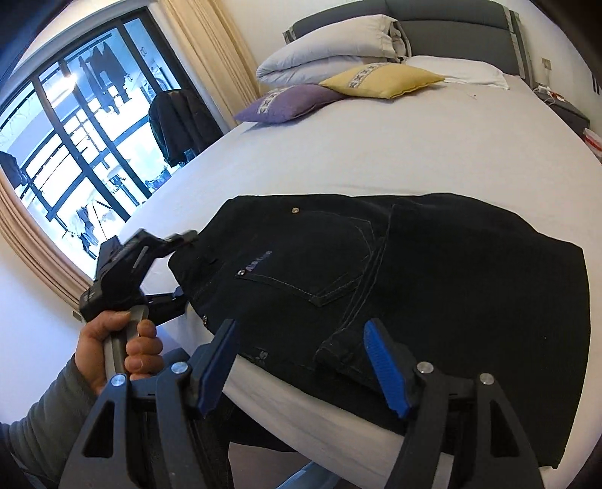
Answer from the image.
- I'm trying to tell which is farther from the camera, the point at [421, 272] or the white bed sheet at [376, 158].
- The white bed sheet at [376, 158].
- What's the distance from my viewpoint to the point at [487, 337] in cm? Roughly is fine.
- About 14 cm.
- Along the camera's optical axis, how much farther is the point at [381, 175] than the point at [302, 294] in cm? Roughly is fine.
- About 14 cm.
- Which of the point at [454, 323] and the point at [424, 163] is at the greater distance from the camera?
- The point at [424, 163].
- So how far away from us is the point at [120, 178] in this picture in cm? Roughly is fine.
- About 211 cm.
